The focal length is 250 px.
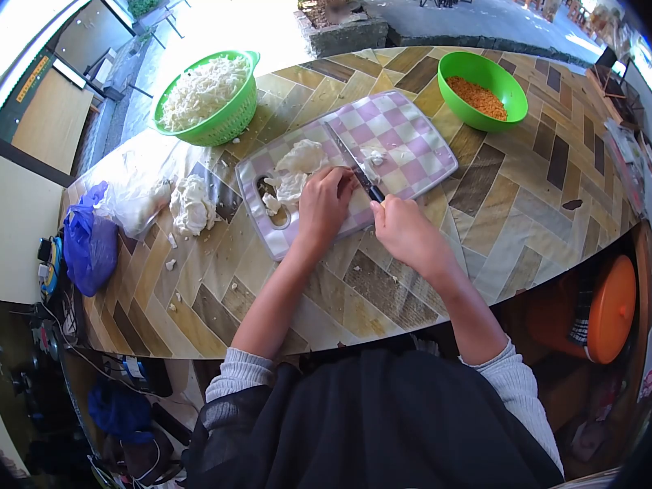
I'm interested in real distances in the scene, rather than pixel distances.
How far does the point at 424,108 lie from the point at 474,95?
4.67 inches

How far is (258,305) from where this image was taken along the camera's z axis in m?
0.330

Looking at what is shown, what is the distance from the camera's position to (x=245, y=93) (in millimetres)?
354

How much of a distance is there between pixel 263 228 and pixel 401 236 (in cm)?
22.3

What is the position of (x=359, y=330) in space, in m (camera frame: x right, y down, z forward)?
(0.050, 0.130, 0.359)

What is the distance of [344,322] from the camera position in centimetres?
36.6

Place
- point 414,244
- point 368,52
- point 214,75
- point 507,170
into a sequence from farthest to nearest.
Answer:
1. point 368,52
2. point 507,170
3. point 214,75
4. point 414,244

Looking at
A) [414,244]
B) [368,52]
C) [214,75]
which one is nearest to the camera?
[414,244]

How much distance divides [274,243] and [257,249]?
0.040 m

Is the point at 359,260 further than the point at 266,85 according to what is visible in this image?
No

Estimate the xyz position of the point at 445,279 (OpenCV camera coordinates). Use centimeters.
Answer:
(13.0, 3.9, 25.0)

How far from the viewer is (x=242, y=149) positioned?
44.9cm

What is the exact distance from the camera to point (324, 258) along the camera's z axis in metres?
0.387

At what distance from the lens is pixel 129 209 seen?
1.371 ft

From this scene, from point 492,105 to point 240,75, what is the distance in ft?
1.602

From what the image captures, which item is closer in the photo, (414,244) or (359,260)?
(414,244)

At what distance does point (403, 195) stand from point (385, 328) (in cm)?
20.5

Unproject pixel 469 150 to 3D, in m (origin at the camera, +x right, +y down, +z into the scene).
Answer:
(0.271, -0.172, 0.391)

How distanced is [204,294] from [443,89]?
22.14 inches

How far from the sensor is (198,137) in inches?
14.80

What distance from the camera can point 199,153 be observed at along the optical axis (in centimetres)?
46.8

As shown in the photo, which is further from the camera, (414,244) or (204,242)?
(204,242)

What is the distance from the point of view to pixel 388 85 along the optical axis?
0.436m
